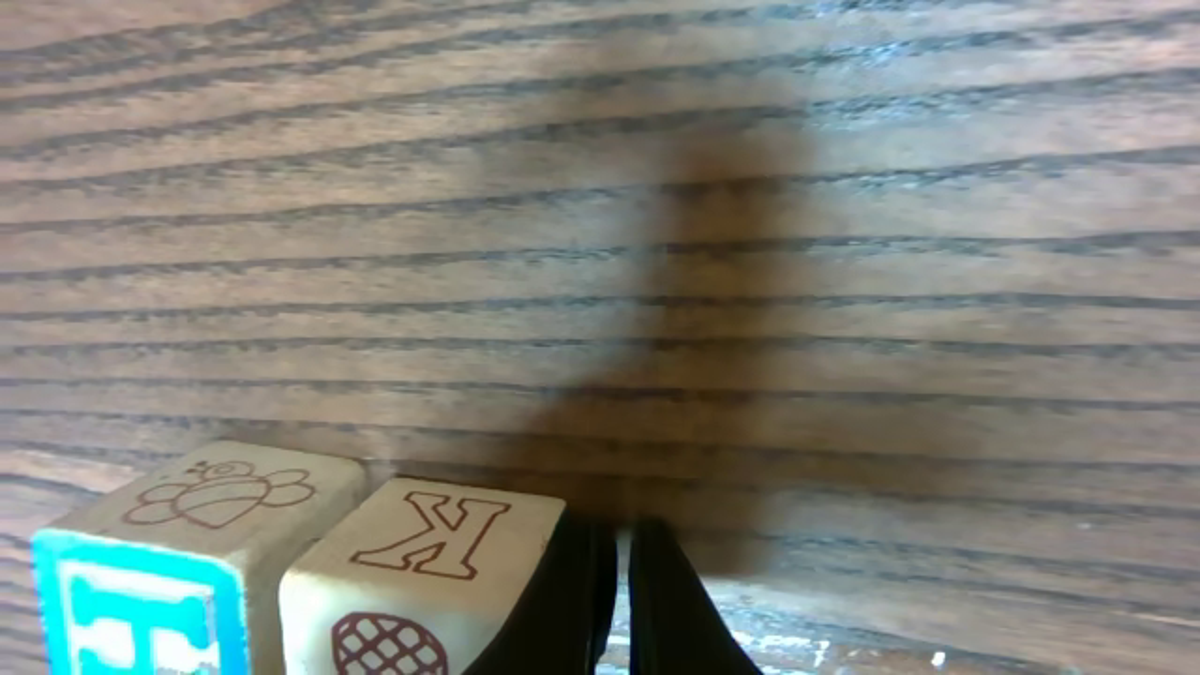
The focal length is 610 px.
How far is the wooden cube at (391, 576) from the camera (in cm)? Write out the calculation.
Physical size: about 3.0 cm
Opposite edges: (285, 576), (529, 576)
Size in pixels = 529 - 285 = 244 px
Depth = focal length * physical size / size in pixels = 610 * 3.0 / 244 = 7.5 cm
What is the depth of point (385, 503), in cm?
9.3
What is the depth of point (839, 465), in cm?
9.0
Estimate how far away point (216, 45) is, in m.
0.091
